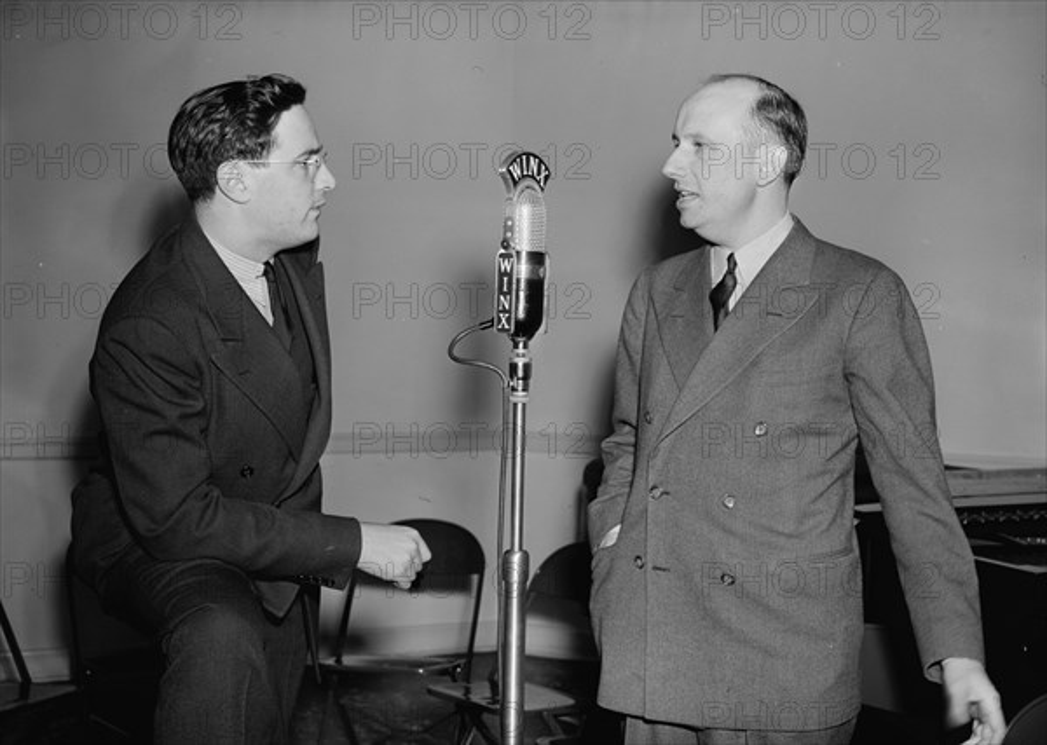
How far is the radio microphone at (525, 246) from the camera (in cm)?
252.9
